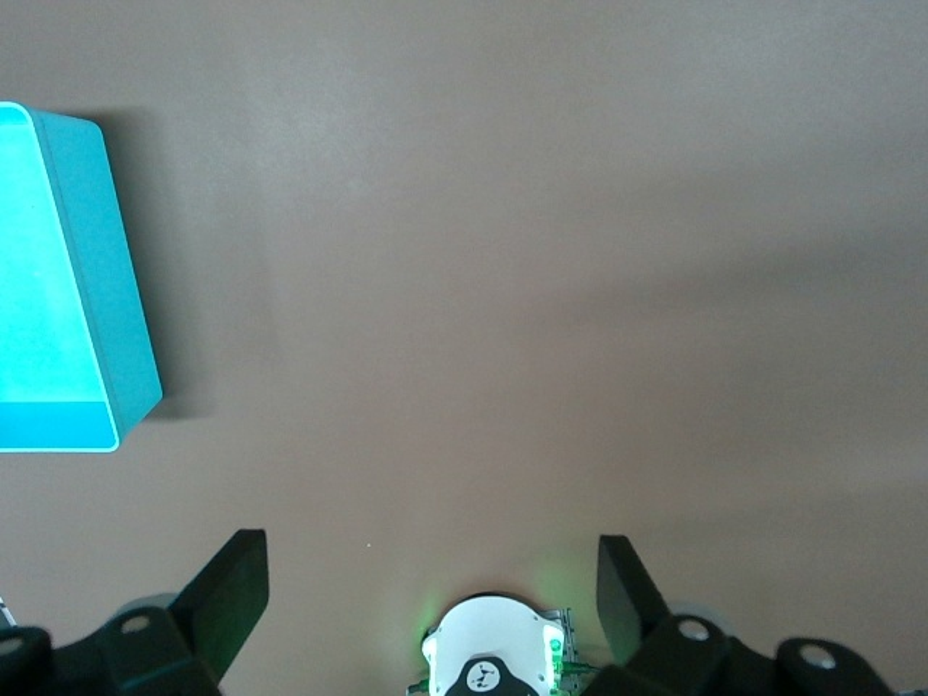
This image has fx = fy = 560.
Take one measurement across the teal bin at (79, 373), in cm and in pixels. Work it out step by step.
Physical size ≈ 32.2 cm
Opposite edges: (81, 121), (81, 451)
Size in pixels = 451 - 121 = 330 px
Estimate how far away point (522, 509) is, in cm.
68.0
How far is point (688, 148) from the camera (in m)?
0.54
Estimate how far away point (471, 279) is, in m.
0.59
